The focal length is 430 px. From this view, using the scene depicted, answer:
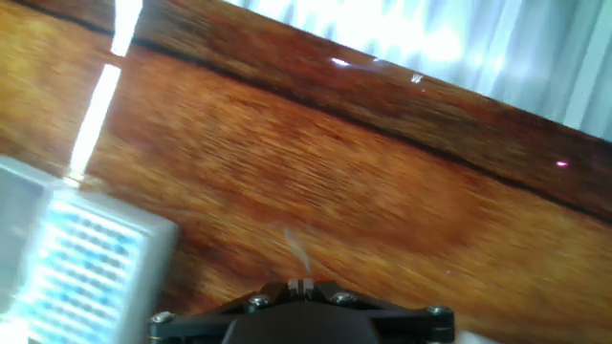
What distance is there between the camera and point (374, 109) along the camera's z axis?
0.373 metres

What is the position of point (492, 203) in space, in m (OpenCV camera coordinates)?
(0.156, 0.030, 0.368)

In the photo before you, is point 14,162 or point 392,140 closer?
point 392,140

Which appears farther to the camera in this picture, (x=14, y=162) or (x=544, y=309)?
(x=14, y=162)

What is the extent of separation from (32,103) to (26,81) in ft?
0.068

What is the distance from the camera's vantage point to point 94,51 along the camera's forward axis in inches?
15.38

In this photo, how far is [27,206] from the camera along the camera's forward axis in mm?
400

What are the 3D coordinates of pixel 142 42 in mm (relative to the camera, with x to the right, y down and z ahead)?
(-148, -112, 387)

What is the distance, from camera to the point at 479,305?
14.67 inches

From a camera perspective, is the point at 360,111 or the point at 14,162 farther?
the point at 14,162

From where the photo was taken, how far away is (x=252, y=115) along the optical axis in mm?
382

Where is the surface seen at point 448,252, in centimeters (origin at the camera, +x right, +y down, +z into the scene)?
(12.1, 7.3, 37.3)

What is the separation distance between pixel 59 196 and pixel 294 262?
0.220 m

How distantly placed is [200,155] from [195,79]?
0.067 meters

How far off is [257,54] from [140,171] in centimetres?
14.9

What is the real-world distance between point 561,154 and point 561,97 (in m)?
0.047

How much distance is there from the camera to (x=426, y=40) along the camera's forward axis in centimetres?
36.8

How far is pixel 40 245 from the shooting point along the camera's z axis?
15.41 inches

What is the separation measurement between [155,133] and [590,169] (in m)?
0.375

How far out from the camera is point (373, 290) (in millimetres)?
379

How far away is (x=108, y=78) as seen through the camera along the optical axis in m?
0.391
